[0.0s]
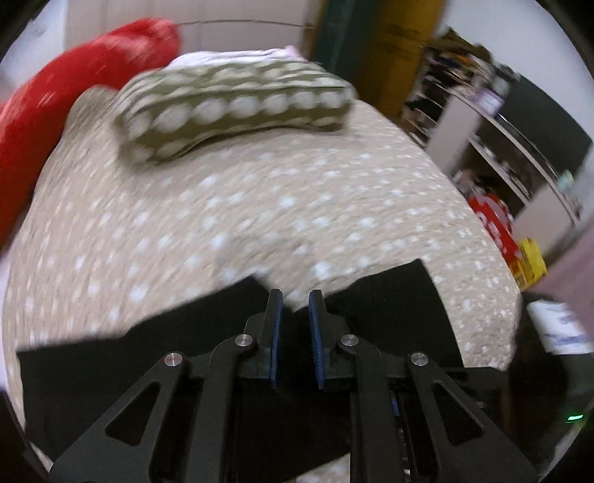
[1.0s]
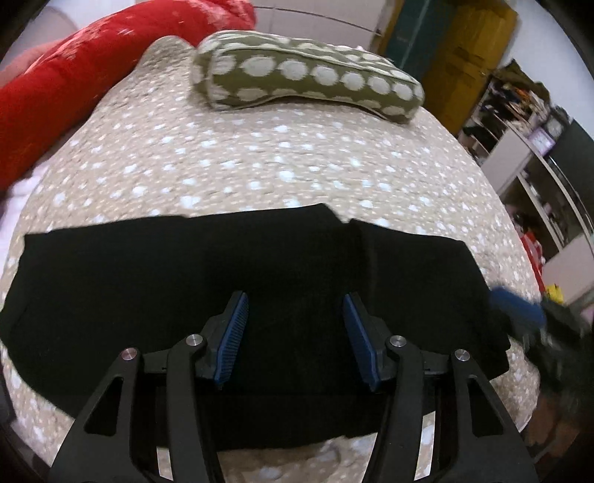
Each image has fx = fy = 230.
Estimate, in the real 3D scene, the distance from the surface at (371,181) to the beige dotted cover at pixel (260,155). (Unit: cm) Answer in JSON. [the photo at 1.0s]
{"value_cm": 12.4}
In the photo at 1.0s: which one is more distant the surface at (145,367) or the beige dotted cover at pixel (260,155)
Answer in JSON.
{"value": "beige dotted cover at pixel (260,155)"}
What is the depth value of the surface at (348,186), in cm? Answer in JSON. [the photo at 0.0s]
{"value_cm": 30.3}
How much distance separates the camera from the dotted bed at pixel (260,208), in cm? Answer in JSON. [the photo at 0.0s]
{"value_cm": 25.1}
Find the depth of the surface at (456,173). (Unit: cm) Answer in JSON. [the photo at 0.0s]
{"value_cm": 132.6}
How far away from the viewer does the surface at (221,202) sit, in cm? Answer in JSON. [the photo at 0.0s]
{"value_cm": 24.8}
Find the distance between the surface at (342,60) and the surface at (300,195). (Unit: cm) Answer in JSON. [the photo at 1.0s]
{"value_cm": 26.9}
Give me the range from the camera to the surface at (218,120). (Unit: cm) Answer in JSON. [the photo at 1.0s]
{"value_cm": 26.3}
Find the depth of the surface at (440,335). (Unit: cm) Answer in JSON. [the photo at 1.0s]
{"value_cm": 13.0}
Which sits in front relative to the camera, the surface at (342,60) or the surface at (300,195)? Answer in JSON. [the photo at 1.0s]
{"value": "surface at (300,195)"}
